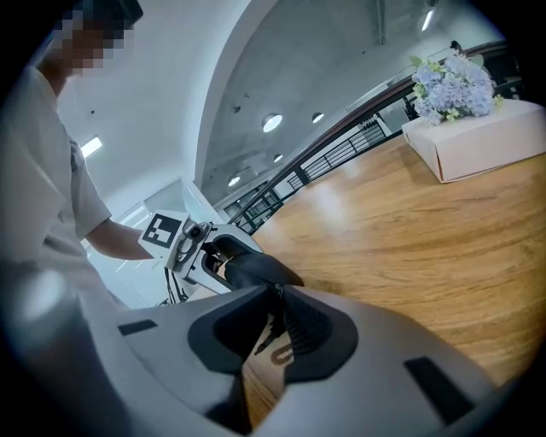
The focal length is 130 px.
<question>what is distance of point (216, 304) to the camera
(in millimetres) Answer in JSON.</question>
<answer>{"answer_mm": 65}</answer>
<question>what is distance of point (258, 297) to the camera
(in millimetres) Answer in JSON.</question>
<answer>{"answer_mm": 86}</answer>
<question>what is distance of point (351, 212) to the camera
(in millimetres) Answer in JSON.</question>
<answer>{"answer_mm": 219}</answer>
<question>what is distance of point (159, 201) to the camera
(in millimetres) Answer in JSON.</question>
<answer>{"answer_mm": 2050}</answer>
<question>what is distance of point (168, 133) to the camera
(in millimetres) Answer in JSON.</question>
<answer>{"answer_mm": 1534}</answer>
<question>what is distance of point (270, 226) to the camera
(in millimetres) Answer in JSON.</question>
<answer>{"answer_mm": 559}</answer>
